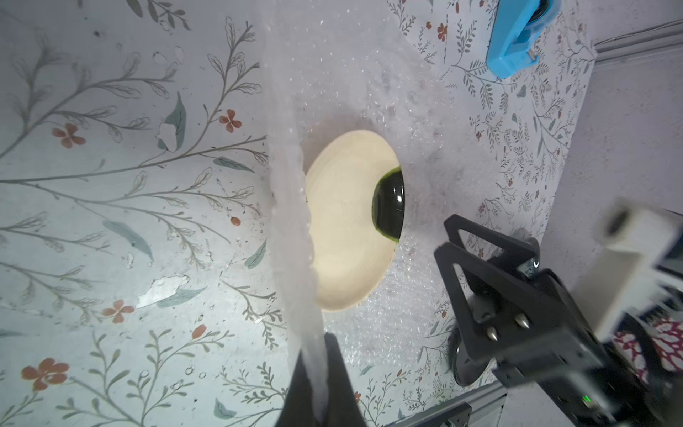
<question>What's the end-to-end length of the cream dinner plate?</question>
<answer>16 cm</answer>
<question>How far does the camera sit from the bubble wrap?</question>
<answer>21 cm</answer>
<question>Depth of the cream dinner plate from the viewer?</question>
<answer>23 cm</answer>
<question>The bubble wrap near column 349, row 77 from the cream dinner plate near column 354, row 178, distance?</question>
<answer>8 cm</answer>
